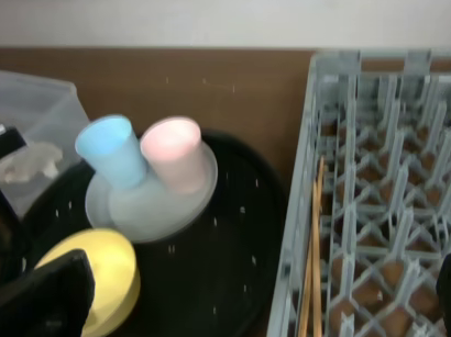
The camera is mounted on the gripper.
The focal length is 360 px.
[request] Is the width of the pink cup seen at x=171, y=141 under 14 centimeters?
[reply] Yep.
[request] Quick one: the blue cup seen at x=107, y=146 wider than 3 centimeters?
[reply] Yep.
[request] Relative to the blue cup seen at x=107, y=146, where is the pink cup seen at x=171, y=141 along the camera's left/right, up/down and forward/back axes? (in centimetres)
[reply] 9.4 centimeters right, 0.8 centimeters up, 2.4 centimeters back.
